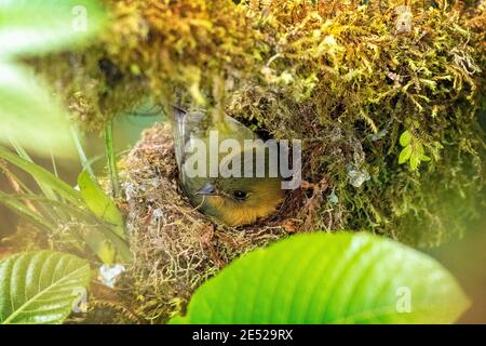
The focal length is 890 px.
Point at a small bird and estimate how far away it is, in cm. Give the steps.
Pixel: (220, 188)
Edge pixels: (173, 107), (259, 217)
Span in pixels = sqrt((259 - 173)^2 + (217 - 107)^2) = 140 px
Actual span: about 5.1 cm
Depth = focal length * actual span / span in pixels = 890 * 5.1 / 140 = 32.4 cm
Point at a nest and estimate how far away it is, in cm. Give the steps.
Pixel: (176, 231)
Edge pixels: (144, 134), (196, 288)
Span in pixels = sqrt((196 - 144)^2 + (288 - 134)^2) = 163 px
Actual span: about 5.5 cm
Depth = focal length * actual span / span in pixels = 890 * 5.5 / 163 = 30.0 cm
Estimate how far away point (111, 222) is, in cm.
30.6
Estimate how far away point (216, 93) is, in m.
0.25
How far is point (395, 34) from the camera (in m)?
0.28
